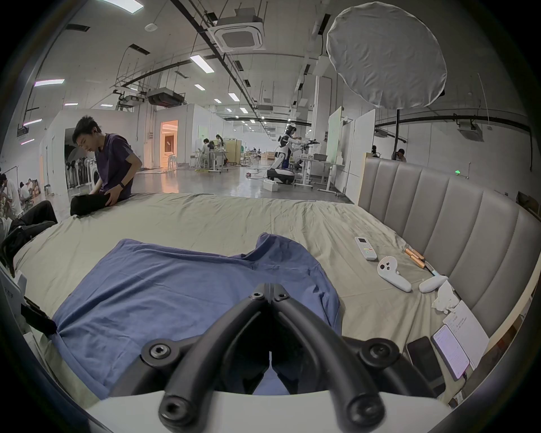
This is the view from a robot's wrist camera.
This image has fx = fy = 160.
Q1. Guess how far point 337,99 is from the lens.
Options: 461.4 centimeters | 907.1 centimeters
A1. 461.4 centimeters

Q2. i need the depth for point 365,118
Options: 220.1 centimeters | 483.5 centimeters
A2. 220.1 centimeters

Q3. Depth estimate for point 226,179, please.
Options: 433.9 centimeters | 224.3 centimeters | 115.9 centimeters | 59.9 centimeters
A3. 433.9 centimeters

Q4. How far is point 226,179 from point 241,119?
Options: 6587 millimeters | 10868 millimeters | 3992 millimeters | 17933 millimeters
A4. 3992 millimeters

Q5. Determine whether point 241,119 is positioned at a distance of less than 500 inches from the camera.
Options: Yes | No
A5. Yes

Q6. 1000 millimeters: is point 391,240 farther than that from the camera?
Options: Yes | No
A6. No

